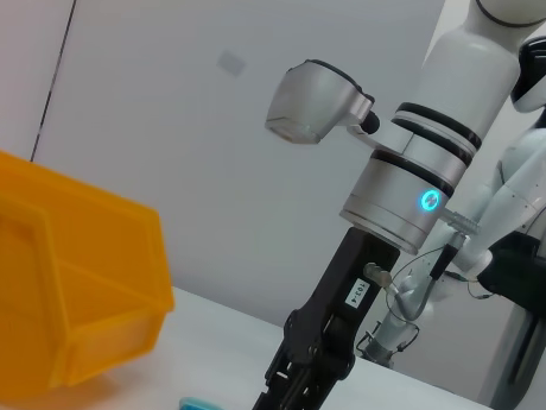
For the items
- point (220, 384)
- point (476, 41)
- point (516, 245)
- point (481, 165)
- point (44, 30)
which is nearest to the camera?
point (476, 41)

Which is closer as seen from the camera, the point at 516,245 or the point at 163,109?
the point at 163,109

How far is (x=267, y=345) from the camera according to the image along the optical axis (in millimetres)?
708

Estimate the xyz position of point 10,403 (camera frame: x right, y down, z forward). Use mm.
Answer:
(-157, 118, 420)

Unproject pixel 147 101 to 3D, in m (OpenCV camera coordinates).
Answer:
(-0.147, -0.122, 0.851)

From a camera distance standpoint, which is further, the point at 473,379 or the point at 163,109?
the point at 473,379

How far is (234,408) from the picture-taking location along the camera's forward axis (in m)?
0.525

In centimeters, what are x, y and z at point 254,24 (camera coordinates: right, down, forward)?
(-2.1, -20.4, 83.2)

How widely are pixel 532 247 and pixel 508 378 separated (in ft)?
1.190

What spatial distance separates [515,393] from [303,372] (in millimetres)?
1696

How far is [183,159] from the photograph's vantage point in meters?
0.850

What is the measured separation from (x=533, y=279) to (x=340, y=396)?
1.457 metres

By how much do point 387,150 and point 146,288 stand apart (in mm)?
193

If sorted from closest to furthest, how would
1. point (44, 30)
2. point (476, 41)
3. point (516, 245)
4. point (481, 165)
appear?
point (476, 41), point (44, 30), point (516, 245), point (481, 165)

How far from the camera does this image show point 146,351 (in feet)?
1.638

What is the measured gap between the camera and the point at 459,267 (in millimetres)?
1881

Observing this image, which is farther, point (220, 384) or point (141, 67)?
point (141, 67)

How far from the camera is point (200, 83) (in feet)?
2.766

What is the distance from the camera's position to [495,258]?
196.4 cm

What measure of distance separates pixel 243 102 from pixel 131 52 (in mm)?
146

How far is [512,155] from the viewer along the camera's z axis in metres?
1.973

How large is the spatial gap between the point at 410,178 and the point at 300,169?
1.296ft

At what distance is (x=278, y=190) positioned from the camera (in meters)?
0.840
